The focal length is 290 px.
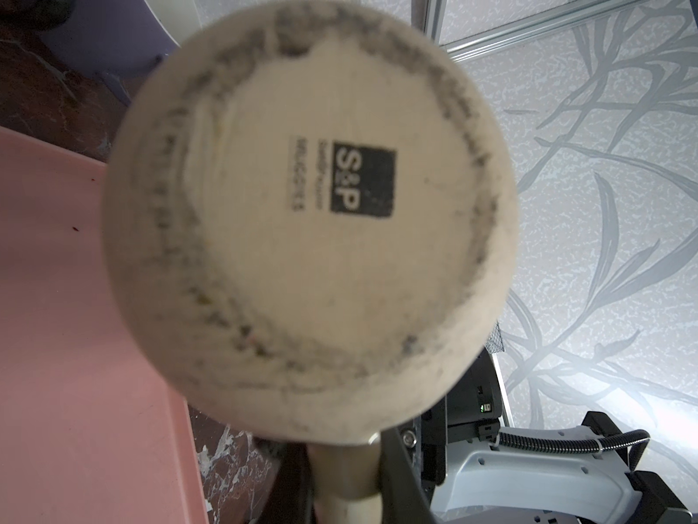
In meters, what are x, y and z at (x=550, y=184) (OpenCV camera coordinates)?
(0.452, -0.162, 0.647)

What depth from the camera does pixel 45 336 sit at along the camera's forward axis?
0.572 feet

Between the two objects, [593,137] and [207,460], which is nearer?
[207,460]

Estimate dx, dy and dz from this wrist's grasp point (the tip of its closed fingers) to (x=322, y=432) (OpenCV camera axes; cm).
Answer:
(-0.7, -1.8, -3.5)

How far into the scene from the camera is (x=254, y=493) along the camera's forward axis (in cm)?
33.5

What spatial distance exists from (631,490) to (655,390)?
0.544 metres

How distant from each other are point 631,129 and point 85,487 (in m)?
0.976

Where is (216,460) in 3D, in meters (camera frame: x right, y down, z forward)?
(-0.129, 0.180, 0.288)

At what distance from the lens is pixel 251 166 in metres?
0.052

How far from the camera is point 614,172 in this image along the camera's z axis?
62.7 cm

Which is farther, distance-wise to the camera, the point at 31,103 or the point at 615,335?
the point at 615,335

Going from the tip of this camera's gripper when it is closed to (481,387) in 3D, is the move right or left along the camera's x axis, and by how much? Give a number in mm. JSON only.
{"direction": "right", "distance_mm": 98}

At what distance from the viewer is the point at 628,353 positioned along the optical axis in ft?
2.007

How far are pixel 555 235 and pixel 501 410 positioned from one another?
22.66 inches

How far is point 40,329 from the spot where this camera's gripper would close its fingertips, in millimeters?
196

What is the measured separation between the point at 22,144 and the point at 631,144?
940mm

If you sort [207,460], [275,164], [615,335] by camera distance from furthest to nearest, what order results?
[615,335] > [207,460] > [275,164]

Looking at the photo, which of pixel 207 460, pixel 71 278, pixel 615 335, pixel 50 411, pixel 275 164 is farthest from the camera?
pixel 615 335

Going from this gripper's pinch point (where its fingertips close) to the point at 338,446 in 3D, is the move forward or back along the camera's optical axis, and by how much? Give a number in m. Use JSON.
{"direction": "back", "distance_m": 0.028}

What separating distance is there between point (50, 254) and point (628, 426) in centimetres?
94.4

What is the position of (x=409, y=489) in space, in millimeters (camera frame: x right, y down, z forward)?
(13, 44, 60)

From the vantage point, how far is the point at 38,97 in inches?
7.95

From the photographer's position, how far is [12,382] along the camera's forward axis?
156 millimetres

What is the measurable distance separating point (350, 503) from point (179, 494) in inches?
10.10

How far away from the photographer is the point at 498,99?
67.0 centimetres

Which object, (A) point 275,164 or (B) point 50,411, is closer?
(A) point 275,164

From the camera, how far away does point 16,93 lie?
190 millimetres
